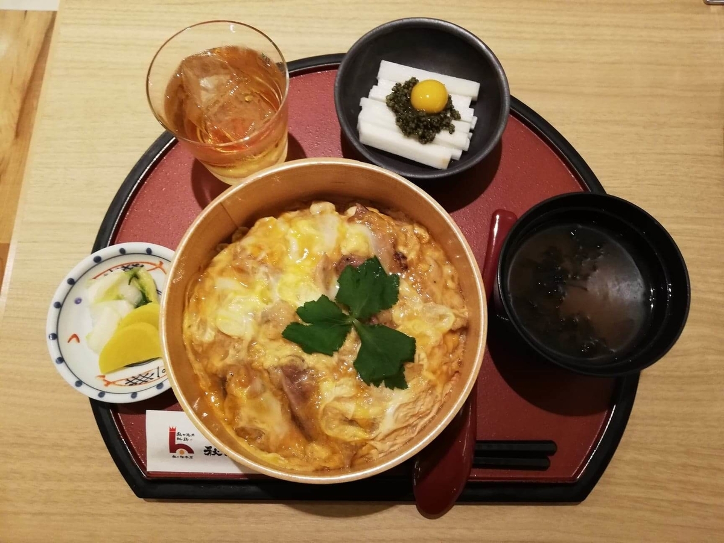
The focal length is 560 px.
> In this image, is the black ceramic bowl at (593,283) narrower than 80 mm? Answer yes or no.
no
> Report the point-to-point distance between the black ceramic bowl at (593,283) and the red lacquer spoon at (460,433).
approximately 124 mm
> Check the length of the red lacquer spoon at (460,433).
approximately 175 mm
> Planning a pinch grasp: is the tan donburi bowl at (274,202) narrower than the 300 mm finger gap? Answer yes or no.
yes
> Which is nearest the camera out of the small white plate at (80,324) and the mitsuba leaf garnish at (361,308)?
the mitsuba leaf garnish
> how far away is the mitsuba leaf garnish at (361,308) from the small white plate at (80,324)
approximately 176 mm
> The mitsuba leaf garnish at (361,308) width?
approximately 61 mm
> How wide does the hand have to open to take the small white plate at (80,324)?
approximately 91 mm
